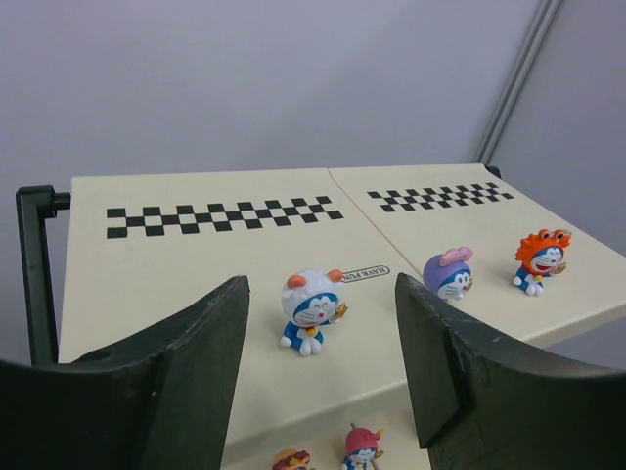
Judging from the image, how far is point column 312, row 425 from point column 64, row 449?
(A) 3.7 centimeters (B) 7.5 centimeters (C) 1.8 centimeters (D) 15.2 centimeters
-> D
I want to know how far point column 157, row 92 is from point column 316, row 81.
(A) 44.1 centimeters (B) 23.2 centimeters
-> B
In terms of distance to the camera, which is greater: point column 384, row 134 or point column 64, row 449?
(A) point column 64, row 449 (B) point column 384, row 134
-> B
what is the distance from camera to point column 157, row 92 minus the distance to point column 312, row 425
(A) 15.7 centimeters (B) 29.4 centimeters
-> B
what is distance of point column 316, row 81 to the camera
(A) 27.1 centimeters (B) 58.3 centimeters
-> B
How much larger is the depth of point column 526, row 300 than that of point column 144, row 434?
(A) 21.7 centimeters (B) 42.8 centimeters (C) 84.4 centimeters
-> A
